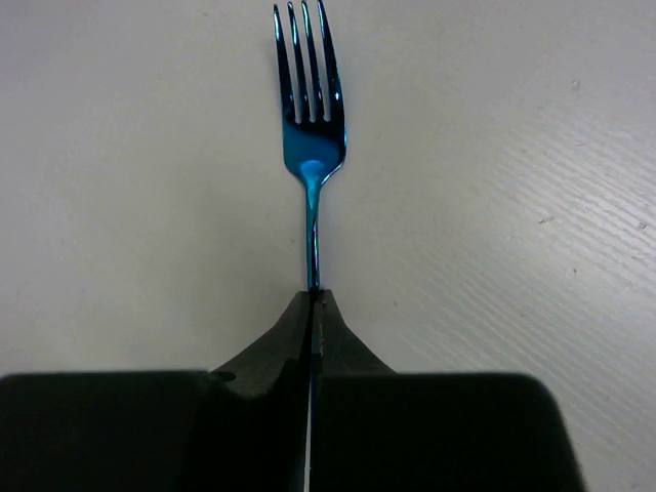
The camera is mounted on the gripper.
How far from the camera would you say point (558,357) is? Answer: Approx. 13.3 cm.
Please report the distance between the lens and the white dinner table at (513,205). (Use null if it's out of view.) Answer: Approx. 13.5 cm.
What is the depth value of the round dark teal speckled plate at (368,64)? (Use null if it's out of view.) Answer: null
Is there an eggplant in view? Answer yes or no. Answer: No.
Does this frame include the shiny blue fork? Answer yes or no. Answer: Yes.
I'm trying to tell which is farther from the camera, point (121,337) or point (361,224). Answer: Point (121,337).
